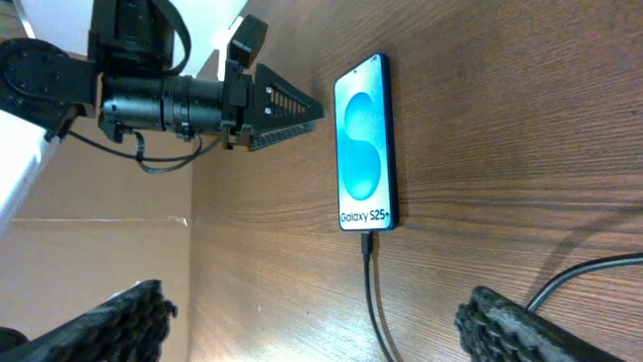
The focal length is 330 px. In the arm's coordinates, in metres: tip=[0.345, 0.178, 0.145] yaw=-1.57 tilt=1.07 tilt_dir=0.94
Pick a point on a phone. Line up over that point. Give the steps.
Phone: at (363, 141)
Spot straight below the gripper: (550, 261)
Gap right in the picture ≈ -0.142 m
Gap up in the picture ≈ 0.094 m
Picture right, in the arm's axes = (cos(yaw), sin(yaw)) = (cos(-1.57), sin(-1.57)) = (0.001, -1.000)
Picture up, in the arm's axes = (-sin(yaw), cos(yaw)) = (1.000, 0.001)
Move = gap right * picture right + gap up * picture up = -0.142 * (0.001, -1.000) + 0.094 * (1.000, 0.001) = (0.094, 0.142) m
New position = tip + move = (0.345, 0.178) + (0.094, 0.142) = (0.439, 0.320) m
Distance to move = sqrt(0.094^2 + 0.142^2) = 0.170 m
Lined up before the move (within 0.02 m)? 0.170 >= 0.02, so no
